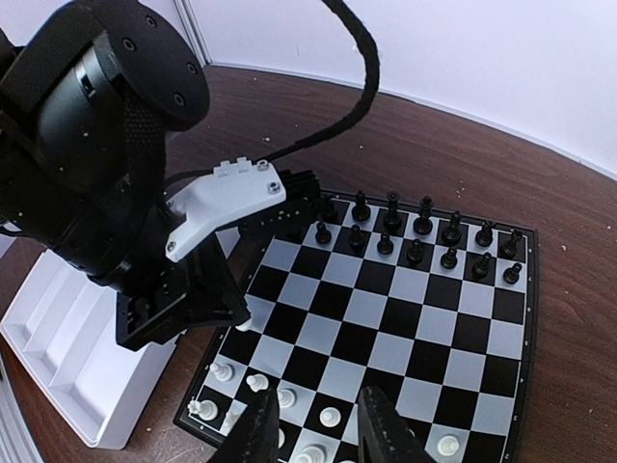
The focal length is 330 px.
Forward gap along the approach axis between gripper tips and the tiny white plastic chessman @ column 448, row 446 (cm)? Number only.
4.9
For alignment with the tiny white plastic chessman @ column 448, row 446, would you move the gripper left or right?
right
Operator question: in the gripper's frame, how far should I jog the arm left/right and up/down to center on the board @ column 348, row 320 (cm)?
2.8 to the right, 9.2 down
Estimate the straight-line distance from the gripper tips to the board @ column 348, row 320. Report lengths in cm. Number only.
18.2
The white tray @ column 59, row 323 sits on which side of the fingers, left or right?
left
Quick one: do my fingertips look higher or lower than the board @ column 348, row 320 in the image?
lower
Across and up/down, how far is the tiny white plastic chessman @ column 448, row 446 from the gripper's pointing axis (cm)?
9.9 to the right, 13.8 down
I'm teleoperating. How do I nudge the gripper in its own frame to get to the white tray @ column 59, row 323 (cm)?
33.2 to the left, 15.5 down, 18.4 forward
